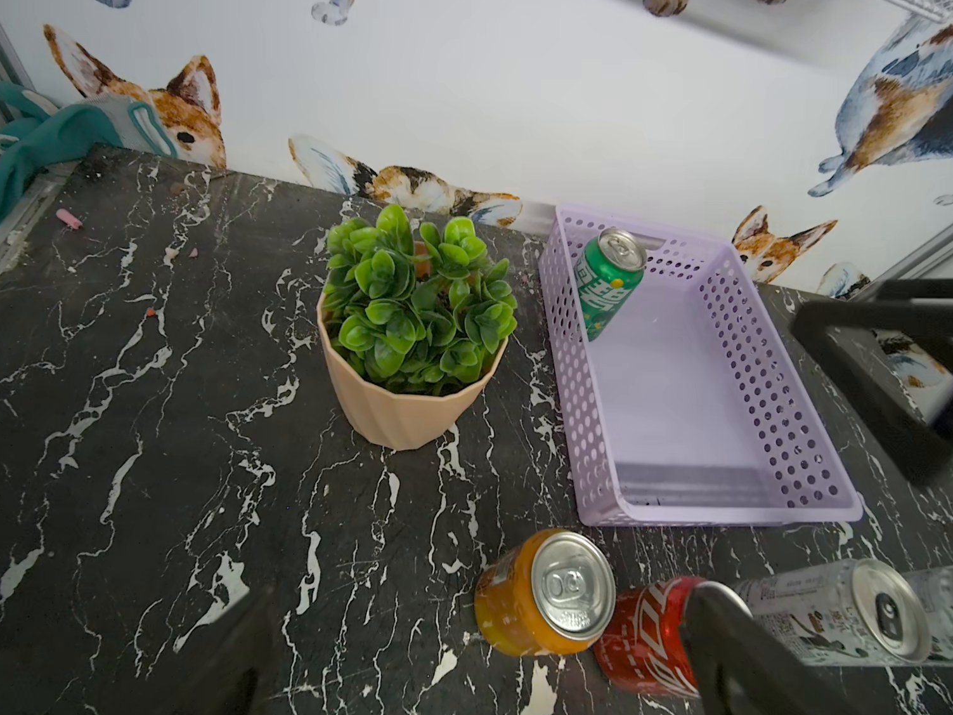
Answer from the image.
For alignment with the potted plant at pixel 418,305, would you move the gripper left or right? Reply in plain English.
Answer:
Going by the photo, left.
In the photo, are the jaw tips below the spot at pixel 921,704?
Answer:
No.
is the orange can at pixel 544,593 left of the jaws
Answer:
no
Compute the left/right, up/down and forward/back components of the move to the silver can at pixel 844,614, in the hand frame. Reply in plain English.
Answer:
You'd move 0.224 meters right, 0.159 meters down and 0.109 meters forward.
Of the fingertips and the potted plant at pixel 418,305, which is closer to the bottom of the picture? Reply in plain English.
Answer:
The fingertips are nearer the bottom of the picture than the potted plant at pixel 418,305.
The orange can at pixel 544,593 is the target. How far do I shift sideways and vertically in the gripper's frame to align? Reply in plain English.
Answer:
The alignment correction needed for the orange can at pixel 544,593 in the gripper's own frame is 0.034 meters right and 0.131 meters down.
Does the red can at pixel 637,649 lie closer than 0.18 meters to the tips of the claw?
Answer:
no
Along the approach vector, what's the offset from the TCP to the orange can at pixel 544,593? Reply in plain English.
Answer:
About 0.102 meters.
